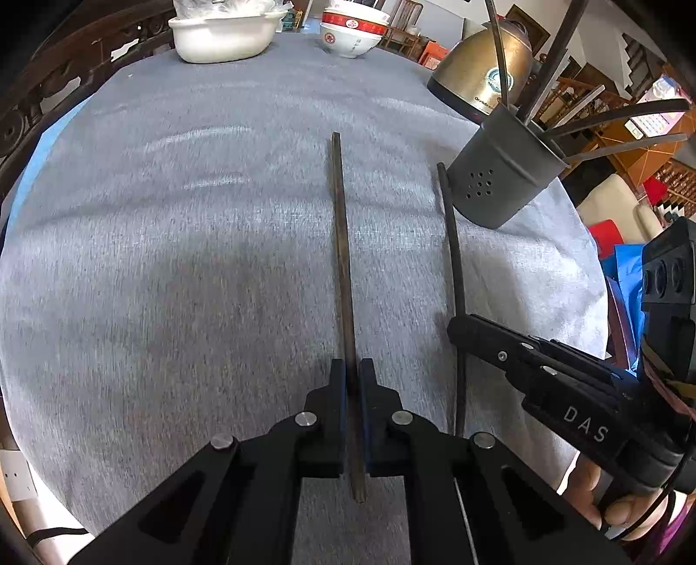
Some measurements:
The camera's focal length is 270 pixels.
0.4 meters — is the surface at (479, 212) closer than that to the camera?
Yep

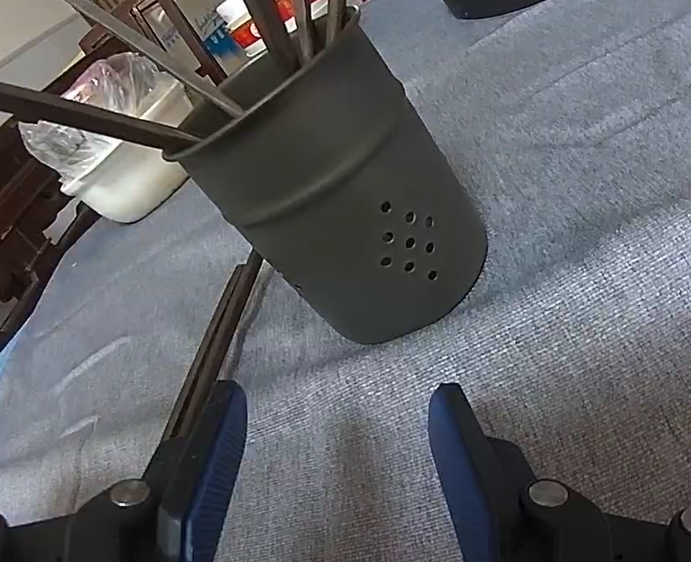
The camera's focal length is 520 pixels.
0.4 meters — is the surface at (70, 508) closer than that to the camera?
Yep

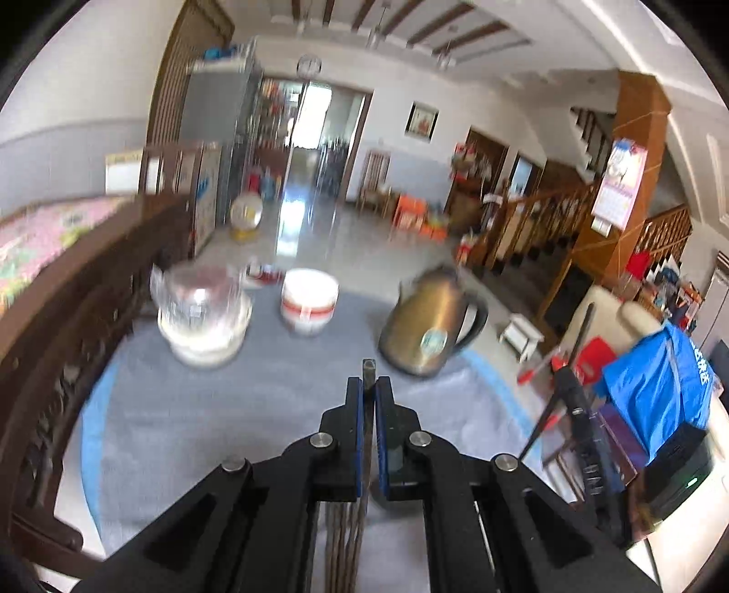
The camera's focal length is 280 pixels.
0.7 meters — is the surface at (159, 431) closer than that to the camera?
Yep

